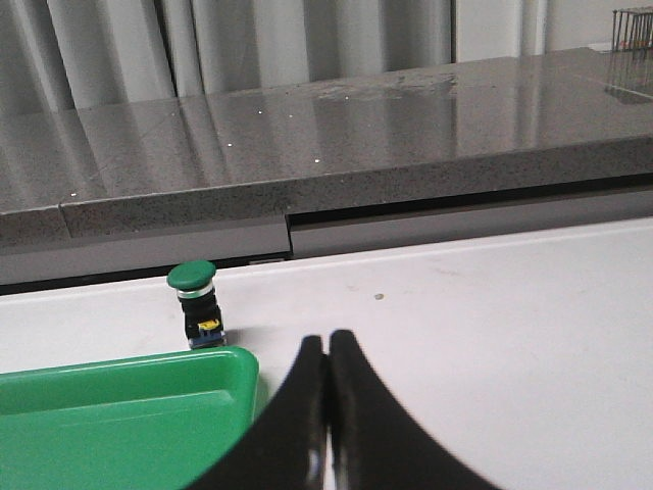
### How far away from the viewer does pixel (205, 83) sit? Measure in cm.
110 centimeters.

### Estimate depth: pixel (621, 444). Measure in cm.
30 centimeters.

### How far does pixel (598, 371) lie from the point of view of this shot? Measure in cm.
36 centimeters.

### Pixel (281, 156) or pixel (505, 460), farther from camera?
Pixel (281, 156).

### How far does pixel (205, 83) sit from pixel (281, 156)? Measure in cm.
60 centimeters.

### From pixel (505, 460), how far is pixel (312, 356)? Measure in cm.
26 centimeters.

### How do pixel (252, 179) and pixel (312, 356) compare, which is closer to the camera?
Pixel (312, 356).

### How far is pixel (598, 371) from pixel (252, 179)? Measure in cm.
35 centimeters.

